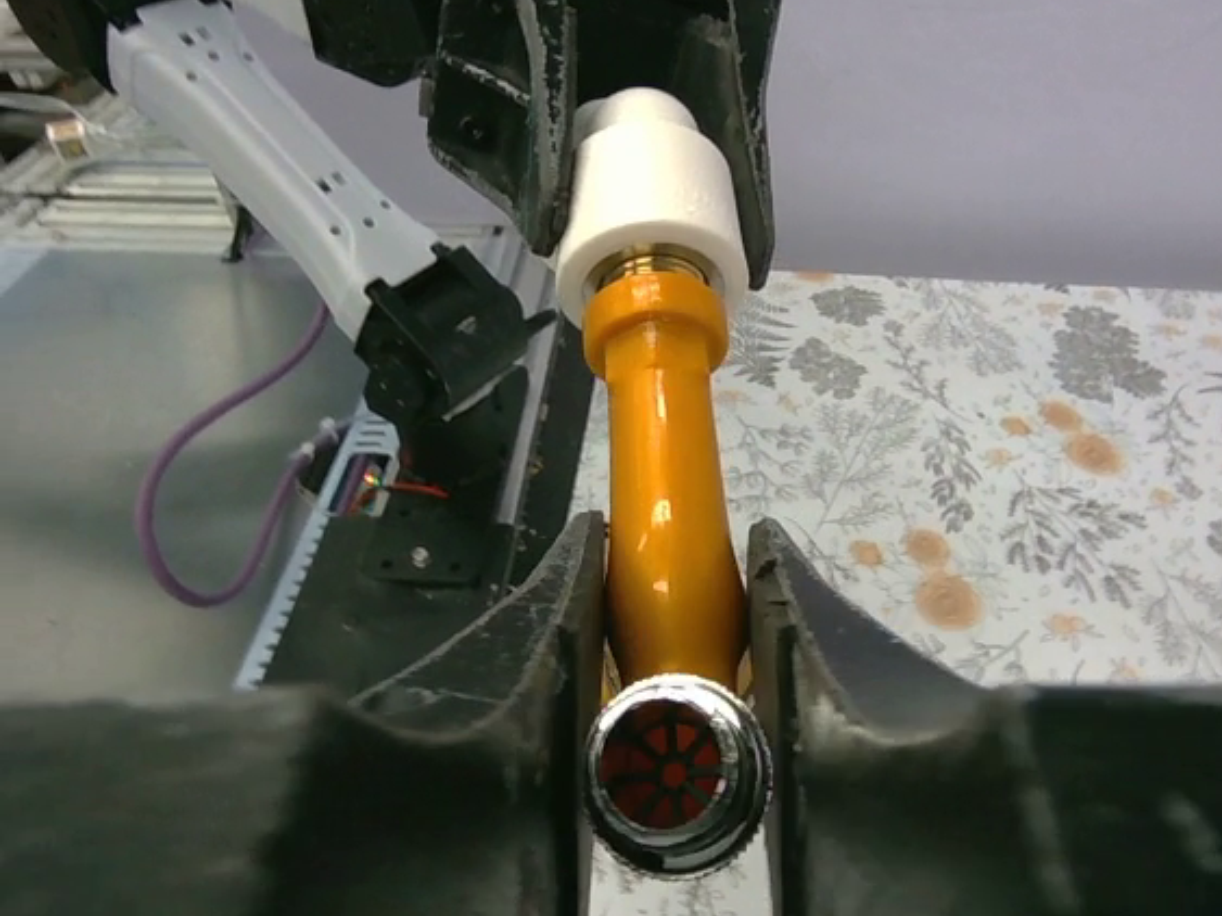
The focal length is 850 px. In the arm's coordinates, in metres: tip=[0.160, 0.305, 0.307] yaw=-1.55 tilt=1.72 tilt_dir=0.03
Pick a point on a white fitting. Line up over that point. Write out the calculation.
White fitting: at (654, 183)
Where the gripper would land: (678, 537)
Gap right in the image ≈ -0.006 m
Gap up in the image ≈ 0.048 m
Image right, in the arm's axes = (cos(yaw), sin(yaw)) = (cos(-1.55), sin(-1.55)) = (0.021, -1.000)
Image up, in the arm's axes = (-sin(yaw), cos(yaw)) = (1.000, 0.021)
Move = gap right × image right + gap up × image up = -0.006 × (0.021, -1.000) + 0.048 × (1.000, 0.021) = (0.048, 0.007) m
New position = tip + move = (0.160, 0.305) + (0.048, 0.007) = (0.208, 0.312) m
Distance to move = √(0.048² + 0.007²) = 0.049 m
Lined up already (within 0.02 m)? 0.049 ≥ 0.02, so no
